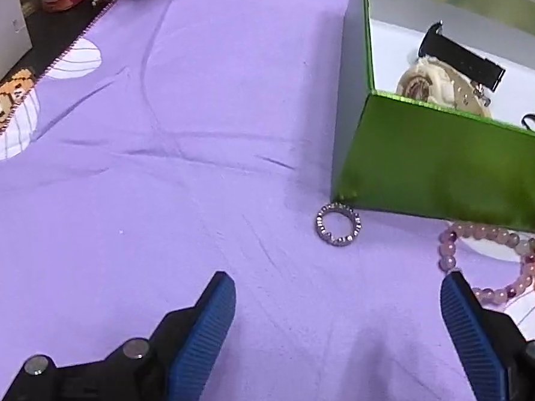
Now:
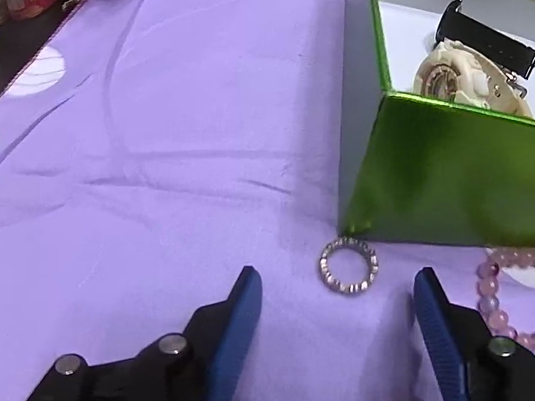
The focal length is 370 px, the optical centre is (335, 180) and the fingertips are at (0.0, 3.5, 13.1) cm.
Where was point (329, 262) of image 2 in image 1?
[323, 219]
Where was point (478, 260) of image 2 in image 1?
[440, 229]
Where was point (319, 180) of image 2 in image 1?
[317, 160]
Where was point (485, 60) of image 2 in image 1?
[456, 74]
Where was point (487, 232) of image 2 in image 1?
[448, 208]
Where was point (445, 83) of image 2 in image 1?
[421, 91]
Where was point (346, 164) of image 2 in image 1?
[338, 148]
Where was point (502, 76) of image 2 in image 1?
[470, 88]
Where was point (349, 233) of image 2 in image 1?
[339, 200]
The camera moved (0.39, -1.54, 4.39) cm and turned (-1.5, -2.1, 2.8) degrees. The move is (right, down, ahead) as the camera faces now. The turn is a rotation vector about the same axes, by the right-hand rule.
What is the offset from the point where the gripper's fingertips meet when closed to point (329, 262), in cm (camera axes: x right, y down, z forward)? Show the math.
In image 1: (323, 219)
Lens distortion: small
Corrected for the turn = (323, 219) rotated by (1.5, 2.1, -2.8) degrees = (338, 209)
Disparity in y = 209 - 262 = -53 px
Pixels from centre = 209 - 180 = 29 px
Depth = (focal length · move down - pixels from centre · move ahead) / disparity = (370 · (-1.54) - 29 · 4.39) / (-53) = (-569.8 - 127.31) / (-53) = -697.11 / (-53) = 13.2 cm
Right of the camera = (x - centre x) · depth / focal length = (329 - 335) · 13.2 / 370 = -0.2 cm
Down from the camera = (y - centre y) · depth / focal length = (262 - 180) · 13.2 / 370 = 2.9 cm
Offset = (right, down, depth) - fingertips = (-0.2, 2.9, 13.2) - (0.0, 3.5, 13.1) = (-0.2, -0.6, 0.1) cm
If I closed now, would that point be between the fingertips? yes
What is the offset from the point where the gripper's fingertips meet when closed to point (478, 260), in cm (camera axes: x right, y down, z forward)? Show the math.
In image 1: (440, 229)
Lens distortion: large, but it mostly cancels out here
Corrected for the turn = (440, 229) rotated by (1.5, 2.1, -2.8) degrees = (457, 214)
Disparity in y = 214 - 260 = -46 px
Pixels from centre = 214 - 180 = 34 px
Depth = (focal length · move down - pixels from centre · move ahead) / disparity = (370 · (-1.54) - 34 · 4.39) / (-46) = (-569.8 - 149.26) / (-46) = -719.06 / (-46) = 15.6 cm
Right of the camera ≈ 6.4 cm
Down from the camera ≈ 3.6 cm
Offset = (right, down, depth) - fingertips = (6.4, 3.6, 15.6) - (0.0, 3.5, 13.1) = (6.4, 0.1, 2.5) cm
If I closed now, would that point be between the fingertips? no
